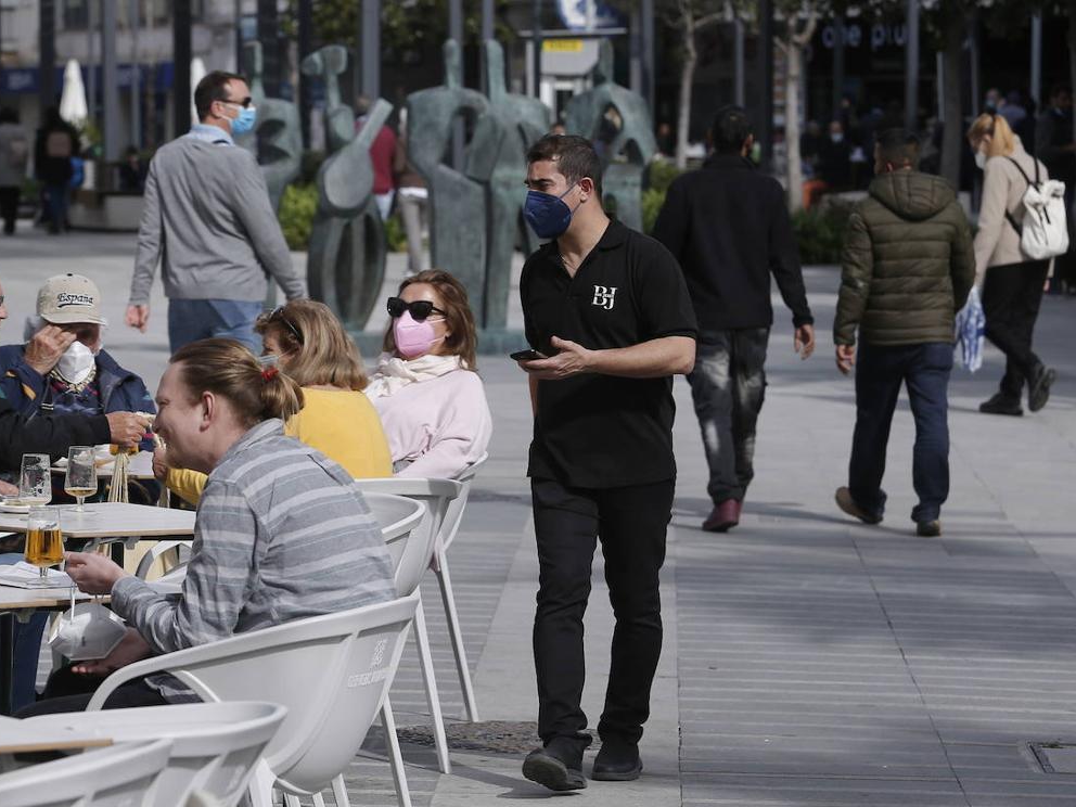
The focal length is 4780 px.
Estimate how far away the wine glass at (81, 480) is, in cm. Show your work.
Endpoints: (86, 447), (79, 512)
Real span ≈ 17.1 cm
Span in the image = sqrt((86 - 79)^2 + (512 - 447)^2) = 65 px
Depth = focal length * real span / span in the image = 4780 * 17.1 / 65 = 1257.5 cm
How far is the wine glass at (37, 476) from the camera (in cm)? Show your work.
Endpoints: (35, 453), (35, 506)
Real span ≈ 13.5 cm
Span in the image = 506 - 453 = 53 px
Depth = focal length * real span / span in the image = 4780 * 13.5 / 53 = 1217.5 cm
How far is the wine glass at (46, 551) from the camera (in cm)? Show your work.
Endpoints: (46, 506), (46, 585)
Real span ≈ 17.8 cm
Span in the image = 585 - 506 = 79 px
Depth = focal length * real span / span in the image = 4780 * 17.8 / 79 = 1077.0 cm
